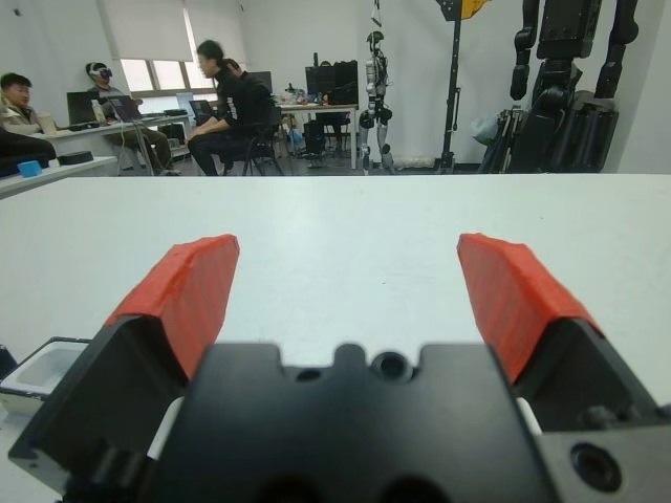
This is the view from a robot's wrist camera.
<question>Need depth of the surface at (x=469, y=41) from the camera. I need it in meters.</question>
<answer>I'd estimate 2.294 meters.</answer>
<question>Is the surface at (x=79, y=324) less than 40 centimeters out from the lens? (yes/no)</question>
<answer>yes</answer>
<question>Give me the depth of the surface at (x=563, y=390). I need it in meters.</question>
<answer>About 0.073 meters from the camera.</answer>
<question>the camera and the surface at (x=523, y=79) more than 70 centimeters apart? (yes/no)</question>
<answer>yes</answer>
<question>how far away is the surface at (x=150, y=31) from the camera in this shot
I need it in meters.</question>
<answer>2.764 meters from the camera.</answer>
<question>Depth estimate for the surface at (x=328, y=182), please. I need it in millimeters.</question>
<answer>Maybe 631 millimeters.</answer>
